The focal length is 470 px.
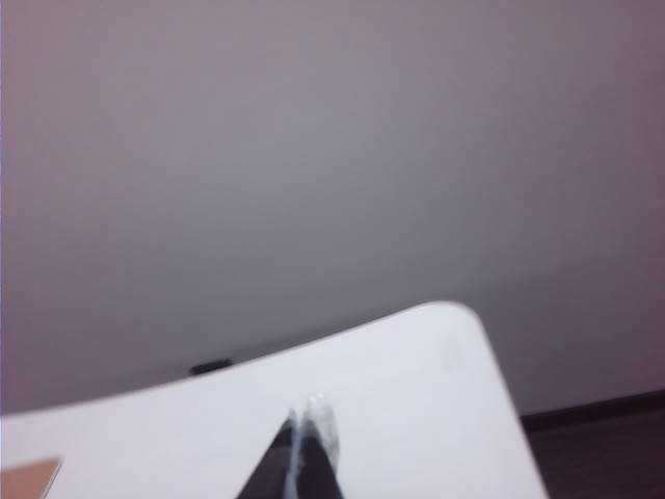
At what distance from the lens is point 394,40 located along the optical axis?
2.217 ft

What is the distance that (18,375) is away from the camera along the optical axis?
3.368ft

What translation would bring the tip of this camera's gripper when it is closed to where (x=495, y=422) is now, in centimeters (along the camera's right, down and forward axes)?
(13.8, 10.7, 29.7)

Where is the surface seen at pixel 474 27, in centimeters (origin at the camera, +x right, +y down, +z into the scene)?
(19.1, -30.9, 66.7)

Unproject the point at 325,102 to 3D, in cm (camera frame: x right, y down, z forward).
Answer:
(-1.9, -22.3, 72.3)

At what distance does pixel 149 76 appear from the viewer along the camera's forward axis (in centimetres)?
70.2

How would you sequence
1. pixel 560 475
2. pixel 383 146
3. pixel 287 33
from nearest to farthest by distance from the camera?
pixel 287 33 → pixel 383 146 → pixel 560 475

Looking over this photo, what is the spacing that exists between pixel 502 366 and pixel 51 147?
94.4 centimetres

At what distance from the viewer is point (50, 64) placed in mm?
691

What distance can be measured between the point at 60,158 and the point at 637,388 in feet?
4.058

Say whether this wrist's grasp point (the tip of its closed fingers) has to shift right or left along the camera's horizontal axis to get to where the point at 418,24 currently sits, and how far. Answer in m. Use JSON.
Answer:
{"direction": "right", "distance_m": 0.121}

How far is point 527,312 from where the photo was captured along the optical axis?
3.074 feet

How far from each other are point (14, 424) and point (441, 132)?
70.2 cm

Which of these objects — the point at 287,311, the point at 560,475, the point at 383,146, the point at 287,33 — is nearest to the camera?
the point at 287,33

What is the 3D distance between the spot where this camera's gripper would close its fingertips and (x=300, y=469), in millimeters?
12

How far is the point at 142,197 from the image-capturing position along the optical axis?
805 millimetres

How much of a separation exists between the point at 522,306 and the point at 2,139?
0.954m

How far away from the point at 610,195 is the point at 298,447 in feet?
2.838

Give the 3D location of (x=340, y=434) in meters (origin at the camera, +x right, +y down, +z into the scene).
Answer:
(0.002, 0.167, 0.425)

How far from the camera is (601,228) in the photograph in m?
0.838

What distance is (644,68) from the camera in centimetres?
69.8

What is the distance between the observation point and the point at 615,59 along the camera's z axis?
692mm

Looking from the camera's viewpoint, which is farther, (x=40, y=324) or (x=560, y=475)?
(x=560, y=475)

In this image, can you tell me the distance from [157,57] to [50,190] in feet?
1.002

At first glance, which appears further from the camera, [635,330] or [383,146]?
[635,330]

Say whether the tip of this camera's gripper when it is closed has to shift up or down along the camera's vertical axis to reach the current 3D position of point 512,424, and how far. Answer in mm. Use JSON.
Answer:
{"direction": "down", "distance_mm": 107}

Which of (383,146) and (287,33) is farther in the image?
(383,146)
